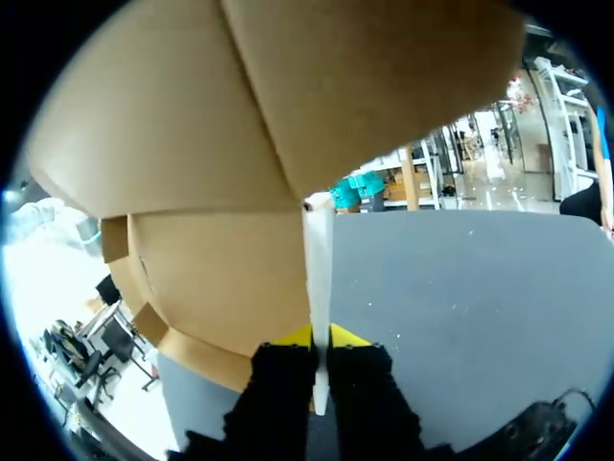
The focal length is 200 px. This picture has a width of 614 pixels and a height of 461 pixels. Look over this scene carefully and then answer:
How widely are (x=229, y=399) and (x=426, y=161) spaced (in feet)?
8.705

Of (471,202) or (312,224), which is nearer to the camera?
(312,224)

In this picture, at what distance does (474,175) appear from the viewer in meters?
3.071

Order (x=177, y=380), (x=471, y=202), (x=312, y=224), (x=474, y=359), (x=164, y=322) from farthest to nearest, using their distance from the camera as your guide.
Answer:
(x=471, y=202) > (x=177, y=380) > (x=164, y=322) > (x=474, y=359) > (x=312, y=224)

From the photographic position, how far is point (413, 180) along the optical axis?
7.192 ft

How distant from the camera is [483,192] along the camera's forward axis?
2.240 metres

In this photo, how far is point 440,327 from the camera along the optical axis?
0.592 ft

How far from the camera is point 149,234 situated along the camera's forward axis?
12.8cm

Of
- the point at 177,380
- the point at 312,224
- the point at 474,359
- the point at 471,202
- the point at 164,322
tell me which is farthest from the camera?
the point at 471,202

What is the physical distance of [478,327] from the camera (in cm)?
15.4

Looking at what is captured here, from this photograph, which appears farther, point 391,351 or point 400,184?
point 400,184

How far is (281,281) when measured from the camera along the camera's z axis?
11.6 centimetres

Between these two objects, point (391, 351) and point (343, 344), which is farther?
point (391, 351)

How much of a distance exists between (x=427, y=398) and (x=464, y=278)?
17.6cm

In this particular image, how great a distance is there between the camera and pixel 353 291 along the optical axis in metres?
0.302

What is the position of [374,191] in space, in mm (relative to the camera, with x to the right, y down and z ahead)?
(725, -744, 2588)

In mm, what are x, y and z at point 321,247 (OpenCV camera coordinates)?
(0, 0, 71)

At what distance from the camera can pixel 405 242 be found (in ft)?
1.245

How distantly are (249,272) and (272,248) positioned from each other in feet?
0.080

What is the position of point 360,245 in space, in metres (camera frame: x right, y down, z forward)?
(0.087, -0.003, 0.439)

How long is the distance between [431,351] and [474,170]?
497.0 centimetres

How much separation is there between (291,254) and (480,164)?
5465mm

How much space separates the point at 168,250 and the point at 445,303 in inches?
11.63
